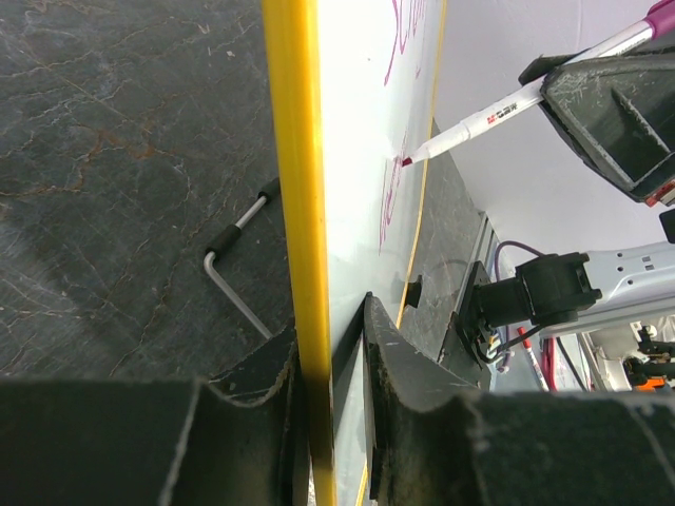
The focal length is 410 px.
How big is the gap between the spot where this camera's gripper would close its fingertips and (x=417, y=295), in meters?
0.256

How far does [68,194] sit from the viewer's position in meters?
0.189

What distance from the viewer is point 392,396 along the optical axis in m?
0.068

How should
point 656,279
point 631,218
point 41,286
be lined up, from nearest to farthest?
1. point 41,286
2. point 656,279
3. point 631,218

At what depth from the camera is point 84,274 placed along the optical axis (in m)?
0.184

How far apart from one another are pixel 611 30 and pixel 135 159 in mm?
737

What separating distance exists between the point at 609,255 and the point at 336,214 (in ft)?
1.719

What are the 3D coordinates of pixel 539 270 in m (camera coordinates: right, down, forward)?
(0.249, 0.021, 0.524)

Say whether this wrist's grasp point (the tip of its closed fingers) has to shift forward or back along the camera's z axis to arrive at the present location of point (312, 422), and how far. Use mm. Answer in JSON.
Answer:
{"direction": "back", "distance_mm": 50}

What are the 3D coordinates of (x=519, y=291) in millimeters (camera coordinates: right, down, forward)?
(233, 50, 547)

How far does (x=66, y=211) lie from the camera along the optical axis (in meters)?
0.186

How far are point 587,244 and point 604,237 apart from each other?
0.101ft

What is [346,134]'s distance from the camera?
82 millimetres

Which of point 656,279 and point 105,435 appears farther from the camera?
point 656,279

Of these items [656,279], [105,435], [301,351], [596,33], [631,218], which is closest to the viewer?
[105,435]

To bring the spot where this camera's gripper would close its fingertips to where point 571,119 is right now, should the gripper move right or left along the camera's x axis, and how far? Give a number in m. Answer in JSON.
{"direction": "right", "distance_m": 0.111}

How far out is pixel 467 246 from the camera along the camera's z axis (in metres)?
0.685

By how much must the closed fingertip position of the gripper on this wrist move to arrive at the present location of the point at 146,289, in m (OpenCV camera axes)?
(-0.097, -0.002, 0.057)

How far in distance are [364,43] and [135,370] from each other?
173 millimetres

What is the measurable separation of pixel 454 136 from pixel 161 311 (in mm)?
168

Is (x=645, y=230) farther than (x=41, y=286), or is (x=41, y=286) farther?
(x=645, y=230)

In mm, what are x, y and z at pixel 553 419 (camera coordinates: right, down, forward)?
(16, 13, 32)

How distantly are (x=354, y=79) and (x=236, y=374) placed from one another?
64mm

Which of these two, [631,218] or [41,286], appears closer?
[41,286]

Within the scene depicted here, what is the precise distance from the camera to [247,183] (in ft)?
0.954

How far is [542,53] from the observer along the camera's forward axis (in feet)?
2.274

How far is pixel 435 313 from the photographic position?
1.599 feet
